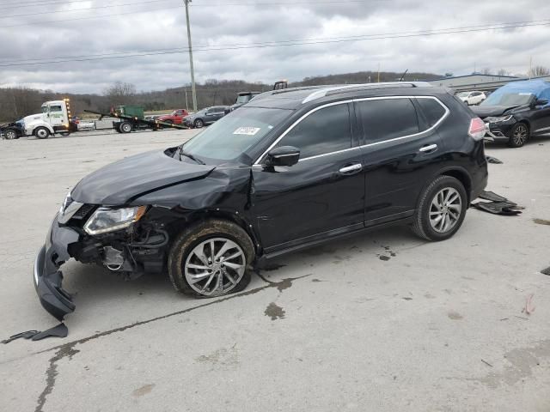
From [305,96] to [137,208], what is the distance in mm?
2035

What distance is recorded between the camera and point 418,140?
4621 mm

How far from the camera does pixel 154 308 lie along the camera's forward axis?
3.66m

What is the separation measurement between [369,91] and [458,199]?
1658 millimetres

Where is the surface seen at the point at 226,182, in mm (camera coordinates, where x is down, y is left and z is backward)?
(-206, 422, -3691)

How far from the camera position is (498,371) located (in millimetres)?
2721

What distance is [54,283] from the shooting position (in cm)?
342

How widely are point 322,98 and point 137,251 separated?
2306mm

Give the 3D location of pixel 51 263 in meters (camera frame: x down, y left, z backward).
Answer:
(0.48, 1.84, -3.48)

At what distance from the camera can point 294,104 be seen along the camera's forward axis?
4.25 m

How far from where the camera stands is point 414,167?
15.0ft

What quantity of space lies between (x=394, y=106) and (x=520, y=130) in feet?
31.6

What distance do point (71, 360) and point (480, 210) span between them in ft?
18.1

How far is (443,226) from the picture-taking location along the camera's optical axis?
4.96 m

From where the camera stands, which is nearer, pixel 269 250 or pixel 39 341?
pixel 39 341

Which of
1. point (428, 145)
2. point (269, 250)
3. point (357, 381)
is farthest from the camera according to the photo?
point (428, 145)

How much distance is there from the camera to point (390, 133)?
4508mm

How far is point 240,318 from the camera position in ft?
11.3

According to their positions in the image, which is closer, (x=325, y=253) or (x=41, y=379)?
(x=41, y=379)

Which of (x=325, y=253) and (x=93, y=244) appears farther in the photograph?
(x=325, y=253)

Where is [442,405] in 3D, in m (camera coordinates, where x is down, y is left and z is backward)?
(1.15, -0.96, -2.44)

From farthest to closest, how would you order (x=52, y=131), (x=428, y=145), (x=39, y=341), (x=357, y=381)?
(x=52, y=131), (x=428, y=145), (x=39, y=341), (x=357, y=381)

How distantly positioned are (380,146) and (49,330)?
3444 millimetres
